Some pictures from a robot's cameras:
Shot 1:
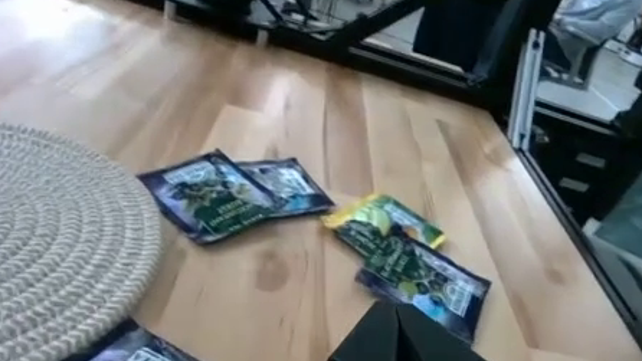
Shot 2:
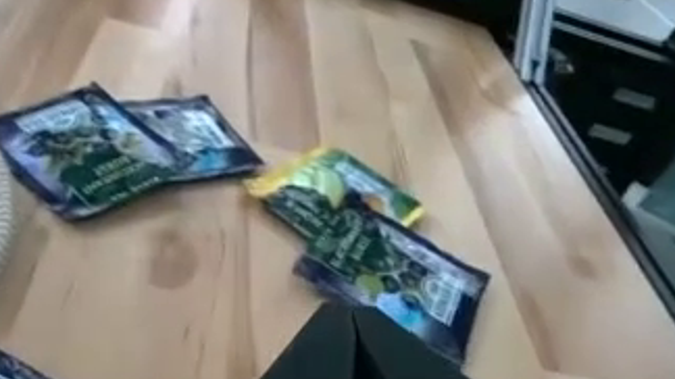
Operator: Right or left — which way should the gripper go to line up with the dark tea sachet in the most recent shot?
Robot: left
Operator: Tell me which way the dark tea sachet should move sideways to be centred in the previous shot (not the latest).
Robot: right
